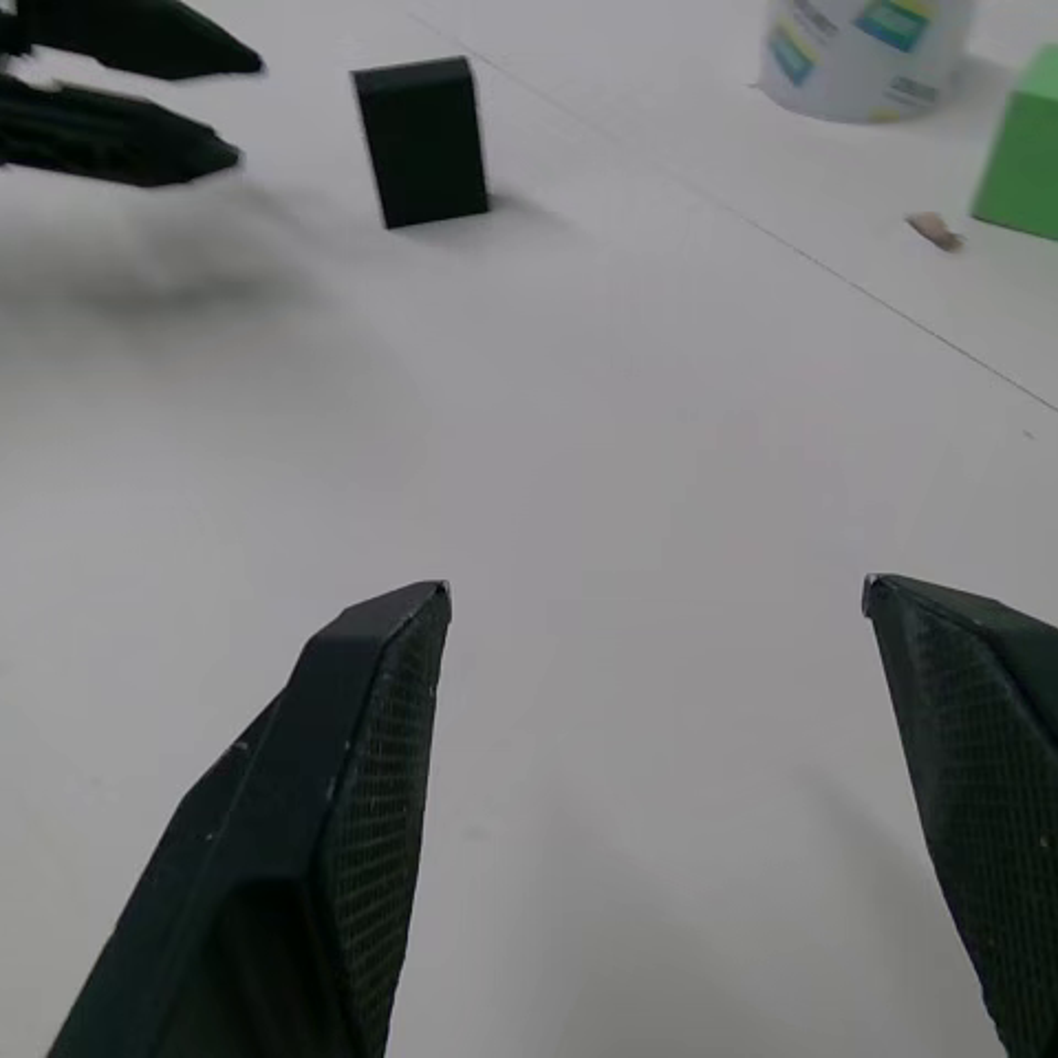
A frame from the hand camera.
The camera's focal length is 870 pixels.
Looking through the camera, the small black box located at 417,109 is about 31 centimeters away.
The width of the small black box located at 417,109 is 4 centimeters.
